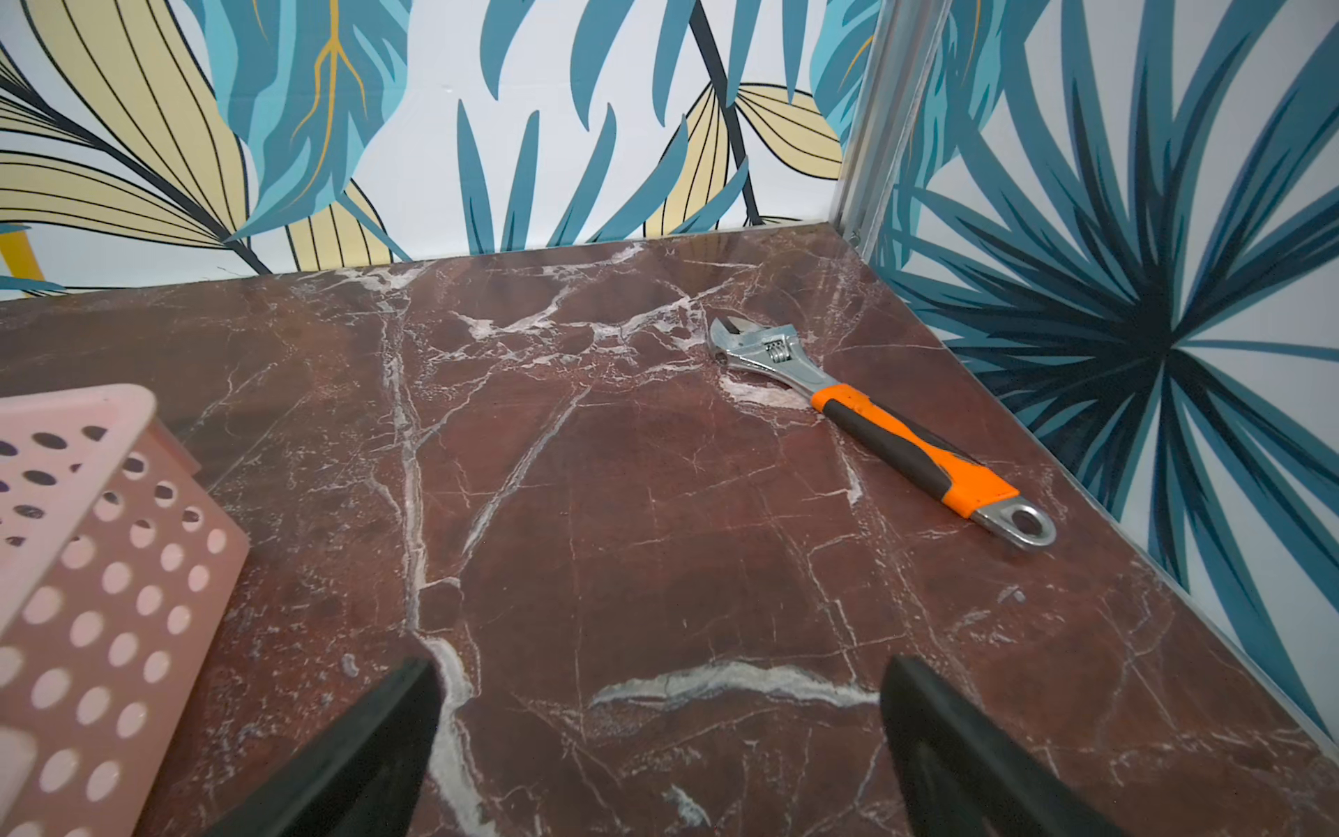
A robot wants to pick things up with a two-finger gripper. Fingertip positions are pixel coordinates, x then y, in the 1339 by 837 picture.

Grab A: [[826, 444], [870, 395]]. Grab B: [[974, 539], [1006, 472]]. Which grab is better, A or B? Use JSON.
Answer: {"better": "A", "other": "off_balance"}

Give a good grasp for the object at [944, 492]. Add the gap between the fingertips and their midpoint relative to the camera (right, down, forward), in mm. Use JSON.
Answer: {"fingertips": [[824, 454], [893, 397]], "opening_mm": 66, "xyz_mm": [114, 6, 264]}

